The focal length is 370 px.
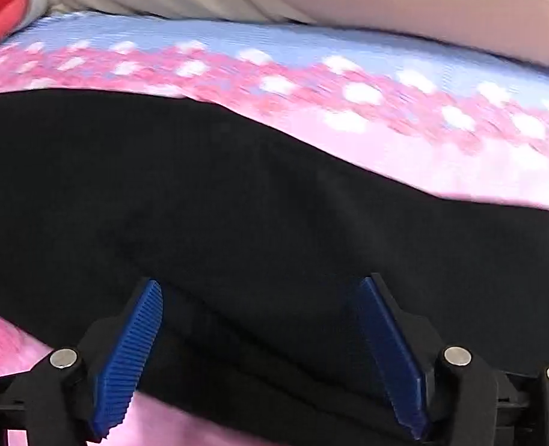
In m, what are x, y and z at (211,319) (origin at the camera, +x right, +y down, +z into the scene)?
(-0.035, 0.055, 0.206)

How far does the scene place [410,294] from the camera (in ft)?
0.717

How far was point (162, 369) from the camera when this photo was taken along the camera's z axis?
188 millimetres

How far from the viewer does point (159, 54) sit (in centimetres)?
43.7

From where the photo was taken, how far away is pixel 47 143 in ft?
0.956

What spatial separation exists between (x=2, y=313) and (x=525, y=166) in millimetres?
460

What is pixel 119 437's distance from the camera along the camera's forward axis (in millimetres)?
167

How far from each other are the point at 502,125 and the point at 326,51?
0.770 feet

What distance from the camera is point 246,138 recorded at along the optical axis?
0.955 ft

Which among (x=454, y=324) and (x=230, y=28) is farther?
(x=230, y=28)

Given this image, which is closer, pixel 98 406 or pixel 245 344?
pixel 98 406

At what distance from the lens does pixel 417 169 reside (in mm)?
299

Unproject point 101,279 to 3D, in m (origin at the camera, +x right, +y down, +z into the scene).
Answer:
(-0.111, 0.038, 0.220)

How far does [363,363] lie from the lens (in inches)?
7.41

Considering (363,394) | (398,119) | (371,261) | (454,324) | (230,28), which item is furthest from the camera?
(230,28)

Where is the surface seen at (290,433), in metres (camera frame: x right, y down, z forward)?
(0.009, 0.109, 0.171)

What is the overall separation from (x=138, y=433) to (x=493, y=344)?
214 mm

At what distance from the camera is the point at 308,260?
0.234 metres

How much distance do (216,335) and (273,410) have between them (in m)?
0.052

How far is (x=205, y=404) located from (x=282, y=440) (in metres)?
0.044

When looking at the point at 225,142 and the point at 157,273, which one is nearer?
the point at 157,273

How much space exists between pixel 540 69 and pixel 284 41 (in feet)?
1.238

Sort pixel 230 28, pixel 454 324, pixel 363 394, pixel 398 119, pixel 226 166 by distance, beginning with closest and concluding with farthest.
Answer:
pixel 363 394
pixel 454 324
pixel 226 166
pixel 398 119
pixel 230 28
